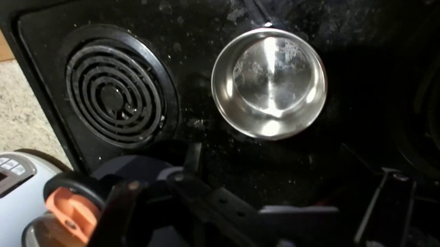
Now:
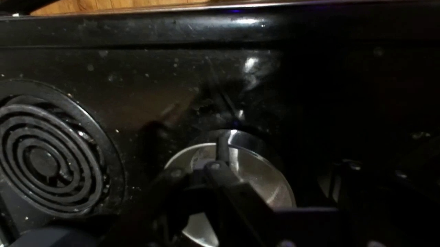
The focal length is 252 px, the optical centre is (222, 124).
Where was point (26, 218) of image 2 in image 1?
[100, 157]
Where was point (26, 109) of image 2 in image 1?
[96, 49]
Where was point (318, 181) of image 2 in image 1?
[345, 67]
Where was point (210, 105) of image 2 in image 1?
[245, 13]
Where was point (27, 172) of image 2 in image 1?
[99, 109]
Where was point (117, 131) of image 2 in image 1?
[169, 56]
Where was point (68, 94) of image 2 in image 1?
[128, 30]
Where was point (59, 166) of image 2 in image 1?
[125, 98]
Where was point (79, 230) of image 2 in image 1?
[145, 155]
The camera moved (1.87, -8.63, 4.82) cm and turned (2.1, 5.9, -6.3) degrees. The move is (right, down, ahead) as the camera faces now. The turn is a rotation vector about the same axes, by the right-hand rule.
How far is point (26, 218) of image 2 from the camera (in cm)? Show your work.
Same point in image 1: (100, 157)
Lens distortion: small
Without the rotation = (100, 157) rotated by (-2.1, -5.9, 6.3) degrees = (62, 153)
Disparity in y = 153 - 218 = -65 px
Pixels from centre = 153 - 124 = 29 px
Depth = (focal length × move down - pixels from centre × move ahead) / disparity = (252 × (-8.63) - 29 × 4.82) / (-65) = (-2174.76 - 139.78) / (-65) = -2314.54 / (-65) = 35.6 cm
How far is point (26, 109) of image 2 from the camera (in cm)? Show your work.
Same point in image 1: (96, 49)
Lens distortion: small
Without the rotation = (96, 49) rotated by (-2.1, -5.9, 6.3) degrees = (73, 40)
Disparity in y = 40 - 109 = -69 px
Pixels from centre = 40 - 124 = -84 px
Depth = (focal length × move down - pixels from centre × move ahead) / disparity = (252 × (-8.63) - (-84) × 4.82) / (-69) = (-2174.76 - (-404.88)) / (-69) = -1769.88 / (-69) = 25.7 cm
